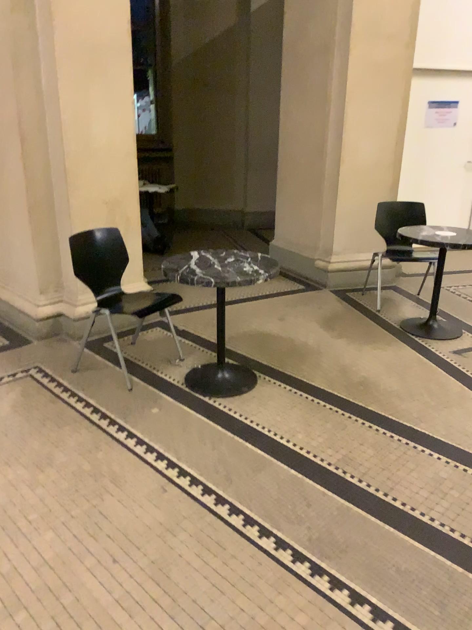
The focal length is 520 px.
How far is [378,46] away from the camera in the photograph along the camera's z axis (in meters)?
4.36

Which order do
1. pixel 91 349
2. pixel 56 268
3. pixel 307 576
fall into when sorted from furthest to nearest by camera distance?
pixel 56 268 → pixel 91 349 → pixel 307 576

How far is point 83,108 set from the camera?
3332 mm

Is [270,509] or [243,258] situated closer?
[270,509]

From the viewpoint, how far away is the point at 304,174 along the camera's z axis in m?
4.89

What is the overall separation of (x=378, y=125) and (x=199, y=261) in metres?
2.71

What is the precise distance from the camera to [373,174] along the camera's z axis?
4797 millimetres

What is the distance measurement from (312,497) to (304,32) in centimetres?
409

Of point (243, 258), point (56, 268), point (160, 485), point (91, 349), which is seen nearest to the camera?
point (160, 485)

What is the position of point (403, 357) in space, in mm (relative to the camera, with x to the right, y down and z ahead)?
(1093, 316, 3396)

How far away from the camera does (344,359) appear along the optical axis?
11.0ft

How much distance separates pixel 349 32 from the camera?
425 cm

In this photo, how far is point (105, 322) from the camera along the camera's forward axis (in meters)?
3.72

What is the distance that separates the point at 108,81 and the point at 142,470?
8.14 feet

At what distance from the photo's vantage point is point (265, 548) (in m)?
1.86

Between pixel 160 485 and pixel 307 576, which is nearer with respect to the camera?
pixel 307 576

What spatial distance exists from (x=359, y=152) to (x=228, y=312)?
189 cm

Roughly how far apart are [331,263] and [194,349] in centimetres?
199

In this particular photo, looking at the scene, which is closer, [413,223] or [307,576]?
[307,576]

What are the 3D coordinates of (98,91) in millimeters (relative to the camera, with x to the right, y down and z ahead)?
(-880, -1396, 3367)

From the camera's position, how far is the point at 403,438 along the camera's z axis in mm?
2531

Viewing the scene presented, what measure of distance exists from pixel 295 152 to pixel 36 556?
162 inches

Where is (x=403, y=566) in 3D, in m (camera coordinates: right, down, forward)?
(0.58, 0.89, 1.80)
